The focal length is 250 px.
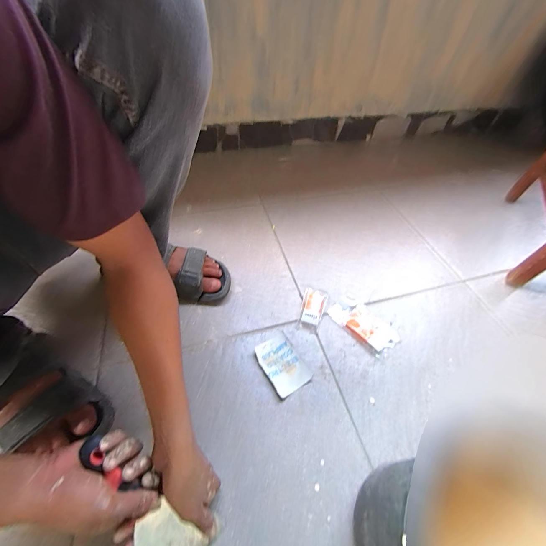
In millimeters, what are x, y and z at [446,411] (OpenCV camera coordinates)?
(290, 232, 414)

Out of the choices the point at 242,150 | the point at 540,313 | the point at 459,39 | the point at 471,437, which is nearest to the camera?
the point at 471,437

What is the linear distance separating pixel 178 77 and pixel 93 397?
44.4cm

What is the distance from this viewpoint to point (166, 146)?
26.1 cm

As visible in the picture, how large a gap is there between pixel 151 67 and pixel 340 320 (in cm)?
46.9

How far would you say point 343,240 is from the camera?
2.186 feet

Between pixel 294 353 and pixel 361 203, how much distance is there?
54.0 cm

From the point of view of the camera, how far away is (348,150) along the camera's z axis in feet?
3.402

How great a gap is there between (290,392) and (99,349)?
14.24 inches

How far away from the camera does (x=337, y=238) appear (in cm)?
67.0

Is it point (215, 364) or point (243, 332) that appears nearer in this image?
point (215, 364)

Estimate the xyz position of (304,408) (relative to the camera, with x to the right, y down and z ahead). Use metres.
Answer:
(0.052, 0.225, 0.413)

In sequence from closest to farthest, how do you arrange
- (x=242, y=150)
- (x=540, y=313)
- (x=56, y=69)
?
(x=56, y=69), (x=540, y=313), (x=242, y=150)

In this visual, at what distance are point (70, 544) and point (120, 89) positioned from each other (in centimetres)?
51.0

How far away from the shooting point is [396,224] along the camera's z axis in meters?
0.721

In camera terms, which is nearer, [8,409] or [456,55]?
[8,409]

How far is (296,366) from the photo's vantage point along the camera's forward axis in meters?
0.450

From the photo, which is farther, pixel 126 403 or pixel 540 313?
pixel 540 313

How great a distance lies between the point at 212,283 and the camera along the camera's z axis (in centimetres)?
52.2

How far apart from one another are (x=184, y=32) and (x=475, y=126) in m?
1.397

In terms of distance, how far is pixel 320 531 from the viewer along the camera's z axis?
32.1 cm

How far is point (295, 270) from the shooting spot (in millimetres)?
593

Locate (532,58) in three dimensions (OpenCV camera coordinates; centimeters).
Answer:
(107.0, -88.2, 102.0)
